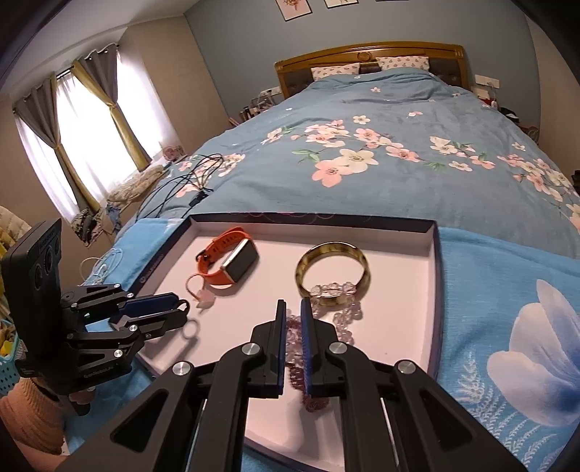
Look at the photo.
Q: Quick one: depth of the spot at pixel 168,347? Reply in plain English.
A: In camera coordinates, the spot at pixel 168,347 has a depth of 7.1 in.
Q: How much larger is the depth of the spot at pixel 461,166 than that of the spot at pixel 230,338? Reply in plain English.
A: The range offset of the spot at pixel 461,166 beyond the spot at pixel 230,338 is 7.9 in.
Q: does the spot at pixel 374,104 exceed 20 in in distance from the camera
True or false?
A: True
Q: How far off is the spot at pixel 110,205 from whoever took this picture? Reply in plain English.
A: In camera coordinates, the spot at pixel 110,205 has a depth of 62.2 in.
Q: Does the spot at pixel 279,241 lie beyond 20 in of the camera? True or false?
A: False
Q: Is the spot at pixel 270,158 nearer than 40 in to the camera or not? True or false?
A: True
